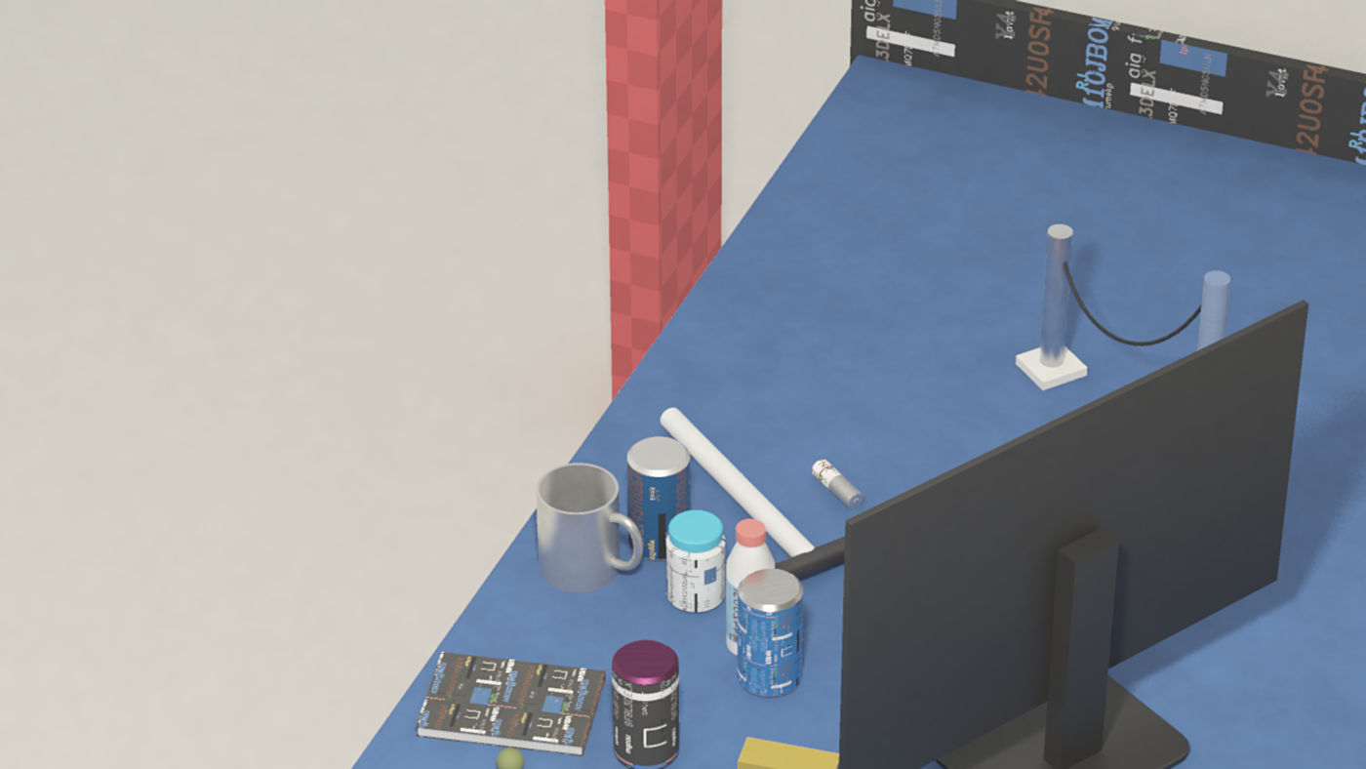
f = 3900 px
Compute the depth of the jar @ (x=696, y=561) in camera coordinates. Roughly is fine. Tell me briefly. Answer: The jar @ (x=696, y=561) appears at a camera distance of 13 ft.
What's the z-distance of the mug @ (x=582, y=528) from the camera? Roughly is fine. Tell me briefly. Answer: The camera is separated from the mug @ (x=582, y=528) by 13 ft.
Quick one: depth of the spot at (x=1049, y=251)? Roughly is fine. Tell me briefly. Answer: The spot at (x=1049, y=251) has a depth from the camera of 14 ft.
Please give distance of the spot at (x=28, y=627) from the mug @ (x=582, y=528). Roughly is fine. Tell me briefly. Answer: The 3D distance between the spot at (x=28, y=627) and the mug @ (x=582, y=528) comes to 5 ft.
